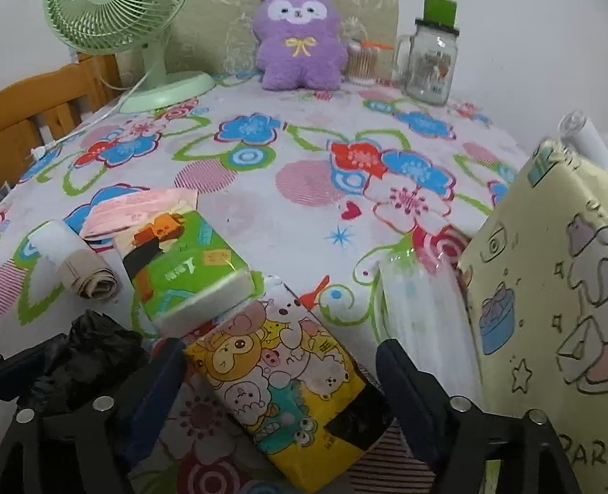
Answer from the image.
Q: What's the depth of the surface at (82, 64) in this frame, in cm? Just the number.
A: 38.9
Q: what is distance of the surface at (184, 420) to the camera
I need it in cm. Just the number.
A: 10.4
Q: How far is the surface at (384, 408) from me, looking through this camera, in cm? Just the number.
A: 9.4
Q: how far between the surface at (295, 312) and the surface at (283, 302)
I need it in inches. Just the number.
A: 0.3
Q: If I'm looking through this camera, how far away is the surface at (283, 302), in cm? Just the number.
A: 11.8
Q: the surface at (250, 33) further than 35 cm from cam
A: yes
